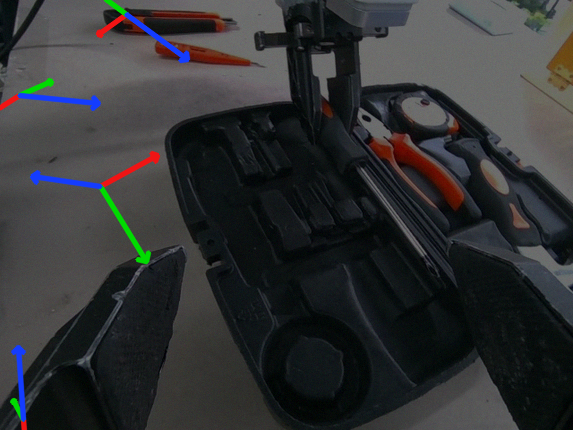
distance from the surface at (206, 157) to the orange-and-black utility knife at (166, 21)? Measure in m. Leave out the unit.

0.224

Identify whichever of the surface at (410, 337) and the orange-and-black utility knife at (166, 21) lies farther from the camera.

orange-and-black utility knife at (166, 21)

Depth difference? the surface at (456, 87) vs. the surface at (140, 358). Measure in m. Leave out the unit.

0.341

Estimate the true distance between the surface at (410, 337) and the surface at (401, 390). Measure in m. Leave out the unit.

0.034

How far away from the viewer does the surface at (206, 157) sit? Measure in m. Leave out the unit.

0.276

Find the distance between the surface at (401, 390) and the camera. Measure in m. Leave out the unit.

0.178

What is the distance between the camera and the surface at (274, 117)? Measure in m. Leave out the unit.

0.300

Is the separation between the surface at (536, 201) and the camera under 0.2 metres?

nope

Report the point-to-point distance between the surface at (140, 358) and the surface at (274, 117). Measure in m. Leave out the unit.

0.256

